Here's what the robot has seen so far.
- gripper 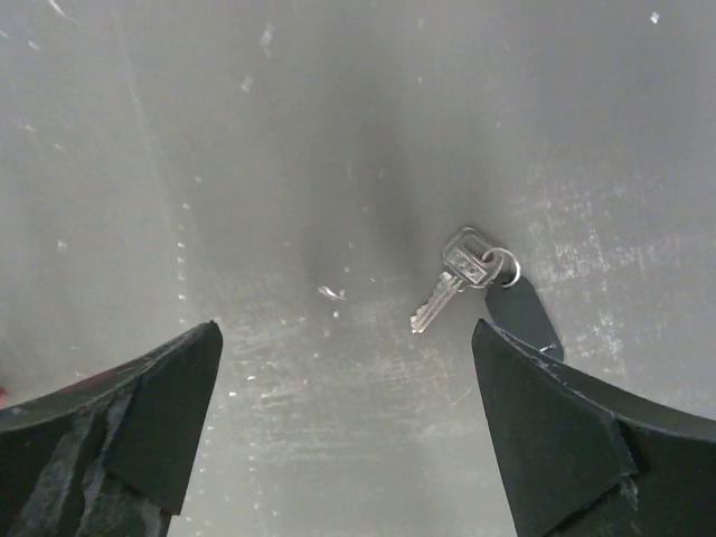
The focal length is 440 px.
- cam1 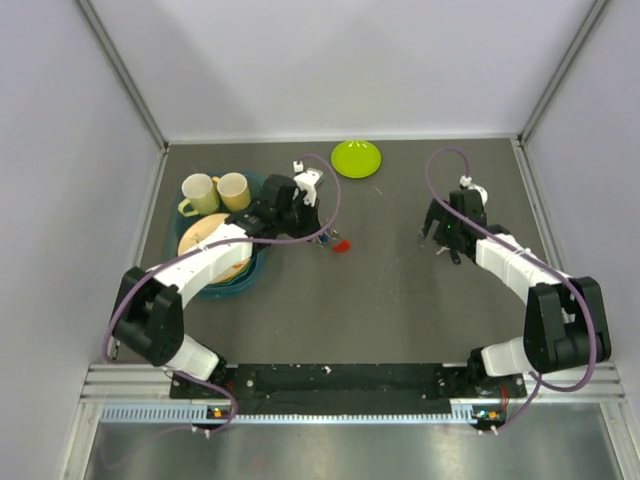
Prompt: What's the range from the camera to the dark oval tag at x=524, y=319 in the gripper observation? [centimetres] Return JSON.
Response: {"value_cm": 19.1}

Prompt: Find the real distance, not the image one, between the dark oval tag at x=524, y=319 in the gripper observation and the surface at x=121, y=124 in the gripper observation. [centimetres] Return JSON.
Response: {"value_cm": 22.2}

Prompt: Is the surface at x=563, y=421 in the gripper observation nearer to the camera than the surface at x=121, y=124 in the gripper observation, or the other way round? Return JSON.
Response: {"value": "surface at x=563, y=421 in the gripper observation"}

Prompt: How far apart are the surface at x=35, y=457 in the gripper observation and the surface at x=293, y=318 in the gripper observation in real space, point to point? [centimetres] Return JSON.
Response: {"value_cm": 15.9}

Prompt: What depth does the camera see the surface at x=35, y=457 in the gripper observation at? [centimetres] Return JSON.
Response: {"value_cm": 6.3}

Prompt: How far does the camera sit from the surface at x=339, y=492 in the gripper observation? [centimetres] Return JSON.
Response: {"value_cm": 23.2}

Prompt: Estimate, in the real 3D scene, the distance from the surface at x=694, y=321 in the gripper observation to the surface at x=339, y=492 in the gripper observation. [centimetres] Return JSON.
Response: {"value_cm": 18.5}

